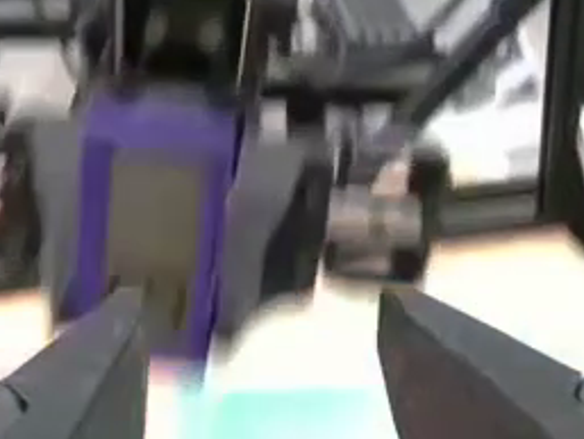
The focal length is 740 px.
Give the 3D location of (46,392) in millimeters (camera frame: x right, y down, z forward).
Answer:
(-24, 17, 70)

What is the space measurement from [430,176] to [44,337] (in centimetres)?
39.6

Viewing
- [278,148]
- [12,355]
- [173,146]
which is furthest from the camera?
[12,355]

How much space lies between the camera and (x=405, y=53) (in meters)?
0.768

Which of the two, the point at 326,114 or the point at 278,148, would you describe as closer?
the point at 278,148

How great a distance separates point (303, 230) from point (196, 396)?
30.4 centimetres

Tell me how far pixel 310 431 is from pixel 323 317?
10.4cm

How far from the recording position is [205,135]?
166 mm

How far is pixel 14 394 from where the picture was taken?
7.0 cm

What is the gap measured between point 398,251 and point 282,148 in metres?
0.062

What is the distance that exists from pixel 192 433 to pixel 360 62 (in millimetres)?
428

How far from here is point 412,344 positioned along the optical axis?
0.316 feet

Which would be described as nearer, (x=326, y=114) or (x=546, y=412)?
(x=546, y=412)

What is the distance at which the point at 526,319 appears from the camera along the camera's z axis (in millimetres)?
534

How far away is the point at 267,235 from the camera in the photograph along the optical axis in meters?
0.205

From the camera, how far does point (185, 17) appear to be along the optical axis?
0.739 feet

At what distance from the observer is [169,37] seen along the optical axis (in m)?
0.228

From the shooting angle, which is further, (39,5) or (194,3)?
(39,5)

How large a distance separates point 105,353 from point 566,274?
1.791 feet

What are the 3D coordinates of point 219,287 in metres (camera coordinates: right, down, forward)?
(-0.019, 0.017, 0.185)

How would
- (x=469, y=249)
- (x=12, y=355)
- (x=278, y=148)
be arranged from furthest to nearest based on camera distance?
(x=469, y=249) → (x=12, y=355) → (x=278, y=148)

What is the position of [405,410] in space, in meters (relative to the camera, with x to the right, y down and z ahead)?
(0.014, 0.025, 0.100)

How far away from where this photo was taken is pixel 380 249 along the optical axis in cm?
25.6
